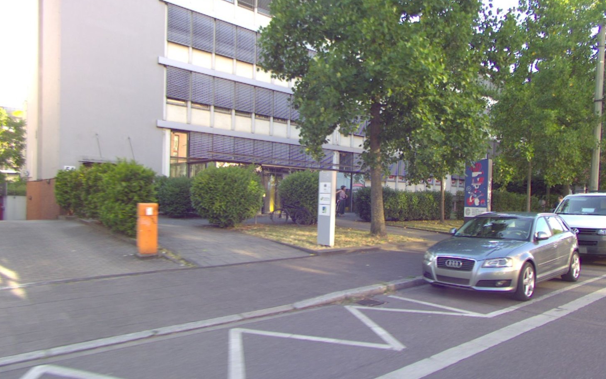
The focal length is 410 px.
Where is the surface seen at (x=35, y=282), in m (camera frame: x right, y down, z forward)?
(-4.31, 1.44, 6.58)

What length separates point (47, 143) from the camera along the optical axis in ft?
73.2

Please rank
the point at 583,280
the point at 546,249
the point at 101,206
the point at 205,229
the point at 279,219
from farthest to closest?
the point at 279,219 > the point at 205,229 > the point at 101,206 > the point at 583,280 > the point at 546,249

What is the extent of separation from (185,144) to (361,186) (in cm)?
1055

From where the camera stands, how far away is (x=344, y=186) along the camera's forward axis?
92.3ft

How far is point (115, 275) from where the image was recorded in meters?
7.27

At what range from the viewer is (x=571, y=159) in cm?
2289

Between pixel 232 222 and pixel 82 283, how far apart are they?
25.5 feet

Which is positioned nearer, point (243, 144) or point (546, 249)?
point (546, 249)

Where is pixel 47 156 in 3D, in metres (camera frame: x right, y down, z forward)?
(-13.83, -1.73, 22.34)

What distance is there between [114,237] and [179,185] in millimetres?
6281

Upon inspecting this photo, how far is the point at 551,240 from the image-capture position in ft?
24.5

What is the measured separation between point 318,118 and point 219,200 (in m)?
4.64

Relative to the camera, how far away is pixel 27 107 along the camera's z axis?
97.0 feet

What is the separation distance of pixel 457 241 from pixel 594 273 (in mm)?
4224

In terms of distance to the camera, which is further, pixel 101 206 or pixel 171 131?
pixel 171 131

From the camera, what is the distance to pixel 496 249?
667cm

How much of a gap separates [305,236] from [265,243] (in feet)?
5.53

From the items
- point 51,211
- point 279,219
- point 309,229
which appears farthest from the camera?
point 51,211

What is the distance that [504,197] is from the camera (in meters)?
23.7

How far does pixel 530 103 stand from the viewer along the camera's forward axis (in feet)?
64.2

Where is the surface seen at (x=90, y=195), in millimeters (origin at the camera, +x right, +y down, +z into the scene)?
(-6801, 190, 13207)

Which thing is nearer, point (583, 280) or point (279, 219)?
point (583, 280)
